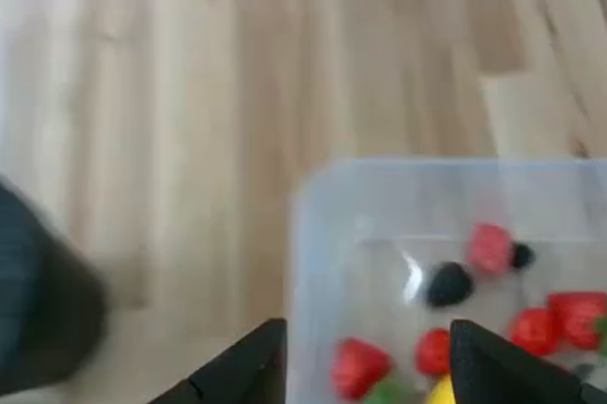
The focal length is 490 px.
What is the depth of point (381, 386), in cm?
25.5
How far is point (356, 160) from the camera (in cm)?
29.8
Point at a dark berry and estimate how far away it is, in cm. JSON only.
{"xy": [452, 283], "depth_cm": 25.3}
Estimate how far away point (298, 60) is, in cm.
32.3
